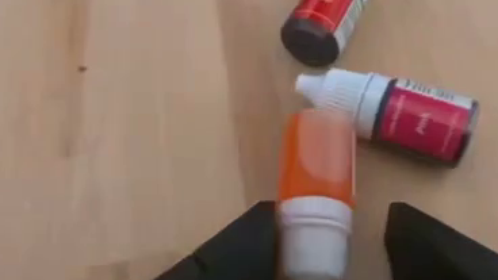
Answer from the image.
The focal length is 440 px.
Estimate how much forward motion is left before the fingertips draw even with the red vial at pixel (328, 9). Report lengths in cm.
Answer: approx. 3.3 cm
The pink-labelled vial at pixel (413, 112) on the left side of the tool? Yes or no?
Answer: no
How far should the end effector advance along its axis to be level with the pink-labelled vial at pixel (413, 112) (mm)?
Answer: approx. 7 mm
